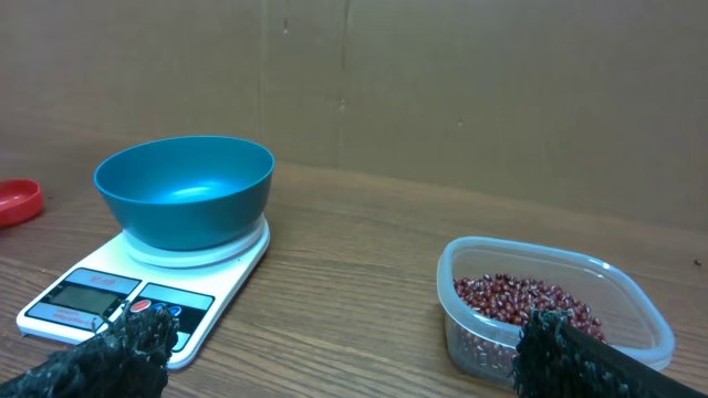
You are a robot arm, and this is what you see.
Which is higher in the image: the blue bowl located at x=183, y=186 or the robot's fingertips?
the blue bowl located at x=183, y=186

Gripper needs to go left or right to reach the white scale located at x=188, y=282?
left

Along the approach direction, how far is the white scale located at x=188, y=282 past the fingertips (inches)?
7.5 inches

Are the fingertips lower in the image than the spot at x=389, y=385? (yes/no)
no

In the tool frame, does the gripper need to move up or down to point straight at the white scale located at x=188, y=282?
down

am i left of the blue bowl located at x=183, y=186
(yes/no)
no

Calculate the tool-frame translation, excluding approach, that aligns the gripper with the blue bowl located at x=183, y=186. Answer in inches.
8.0 inches to the left, 3.7 inches down

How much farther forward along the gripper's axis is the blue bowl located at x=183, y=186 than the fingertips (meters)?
0.322 meters

